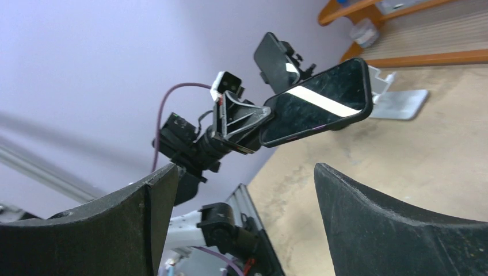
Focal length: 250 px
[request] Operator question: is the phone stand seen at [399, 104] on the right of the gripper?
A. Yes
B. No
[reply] A
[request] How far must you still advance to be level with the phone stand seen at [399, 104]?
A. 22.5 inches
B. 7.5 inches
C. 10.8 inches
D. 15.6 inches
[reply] C
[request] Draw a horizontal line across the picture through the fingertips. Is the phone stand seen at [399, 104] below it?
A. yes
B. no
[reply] B
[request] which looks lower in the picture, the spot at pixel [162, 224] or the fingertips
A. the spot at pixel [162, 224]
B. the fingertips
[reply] A
